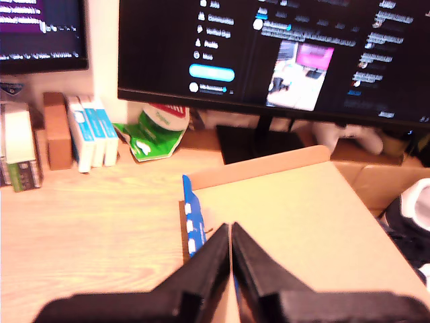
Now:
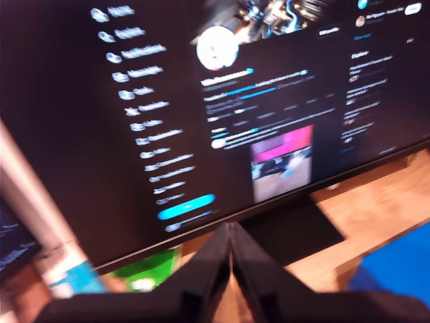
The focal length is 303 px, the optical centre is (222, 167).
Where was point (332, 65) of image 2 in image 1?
[364, 2]
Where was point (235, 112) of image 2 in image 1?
[280, 2]
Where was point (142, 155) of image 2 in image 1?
[201, 2]
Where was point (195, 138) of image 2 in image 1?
[242, 8]
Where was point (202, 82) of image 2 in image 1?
out of view
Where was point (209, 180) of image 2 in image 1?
[238, 56]
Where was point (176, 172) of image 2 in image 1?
[217, 32]
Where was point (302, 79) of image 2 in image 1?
[338, 2]
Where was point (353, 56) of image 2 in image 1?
[380, 5]
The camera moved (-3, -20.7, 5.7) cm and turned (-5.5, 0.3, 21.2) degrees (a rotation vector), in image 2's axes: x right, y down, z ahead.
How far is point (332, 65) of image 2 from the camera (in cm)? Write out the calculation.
Match in image 1: (364, 2)
Lens distortion: small
Corrected for the turn = (364, 2) rotated by (5.5, -0.3, -21.2) degrees = (292, -81)
Parallax in y = -81 - 65 = -146 px
Pixels from centre = -81 - 167 = -248 px
Depth = (focal length × move down - pixels from centre × move ahead) / parallax = (303 × (-20.7) - (-248) × 5.7) / (-146) = (-6272.1 - (-1413.6)) / (-146) = -4858.5 / (-146) = 33.3 cm
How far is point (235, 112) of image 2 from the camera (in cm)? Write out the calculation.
Match in image 1: (280, 2)
Lens distortion: small
Corrected for the turn = (280, 2) rotated by (5.5, -0.3, -21.2) degrees = (209, -48)
Parallax in y = -48 - 112 = -160 px
Pixels from centre = -48 - 167 = -215 px
Depth = (focal length × move down - pixels from centre × move ahead) / parallax = (303 × (-20.7) - (-215) × 5.7) / (-160) = (-6272.1 - (-1225.5)) / (-160) = -5046.6 / (-160) = 31.5 cm
